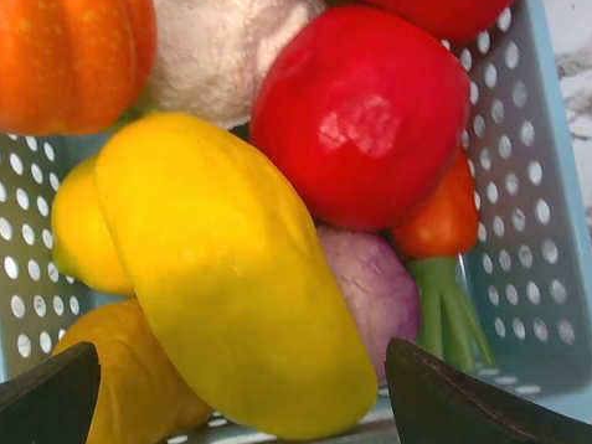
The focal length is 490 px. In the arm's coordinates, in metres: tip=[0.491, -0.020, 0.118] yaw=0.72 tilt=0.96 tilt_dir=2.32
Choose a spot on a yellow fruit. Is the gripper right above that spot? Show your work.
Yellow fruit: pixel (148, 403)
Spot straight below the gripper: (240, 352)
Offset right in the picture ≈ -0.034 m
Offset up in the picture ≈ -0.018 m
Picture right, in the arm's axes = (cos(yaw), sin(yaw)) = (cos(0.72), sin(0.72)) = (0.752, 0.659)
Picture up, in the arm's axes = (-sin(yaw), cos(yaw)) = (-0.659, 0.752)
Move = offset right × picture right + offset up × picture up = -0.034 × (0.752, 0.659) + (-0.018) × (-0.659, 0.752) = (-0.014, -0.036) m
Target = tip + move = (0.491, -0.020) + (-0.014, -0.036) = (0.477, -0.056) m
Length of the move = √((-0.014)² + (-0.036)²) = 0.039 m
Lined up (within 0.02 m)? 0.039 ≥ 0.02, so no
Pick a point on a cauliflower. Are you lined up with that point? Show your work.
Cauliflower: pixel (222, 36)
Spot straight below the gripper: (240, 352)
Offset right in the picture ≈ -0.007 m
Offset up in the picture ≈ 0.114 m
Picture right, in the arm's axes = (cos(yaw), sin(yaw)) = (cos(0.72), sin(0.72)) = (0.752, 0.659)
Picture up, in the arm's axes = (-sin(yaw), cos(yaw)) = (-0.659, 0.752)
Move = offset right × picture right + offset up × picture up = -0.007 × (0.752, 0.659) + 0.114 × (-0.659, 0.752) = (-0.080, 0.081) m
Target = tip + move = (0.491, -0.020) + (-0.080, 0.081) = (0.411, 0.061) m
Length of the move = √((-0.080)² + 0.081²) = 0.114 m
Lined up (within 0.02 m)? 0.114 ≥ 0.02, so no
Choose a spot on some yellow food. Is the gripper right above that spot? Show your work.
Yellow food: pixel (85, 253)
Spot straight below the gripper: (240, 352)
Offset right in the picture ≈ -0.063 m
Offset up in the picture ≈ 0.036 m
Picture right, in the arm's axes = (cos(yaw), sin(yaw)) = (cos(0.72), sin(0.72)) = (0.752, 0.659)
Picture up, in the arm's axes = (-sin(yaw), cos(yaw)) = (-0.659, 0.752)
Move = offset right × picture right + offset up × picture up = -0.063 × (0.752, 0.659) + 0.036 × (-0.659, 0.752) = (-0.071, -0.014) m
Target = tip + move = (0.491, -0.020) + (-0.071, -0.014) = (0.420, -0.034) m
Length of the move = √((-0.071)² + (-0.014)²) = 0.072 m
Lined up (within 0.02 m)? 0.072 ≥ 0.02, so no
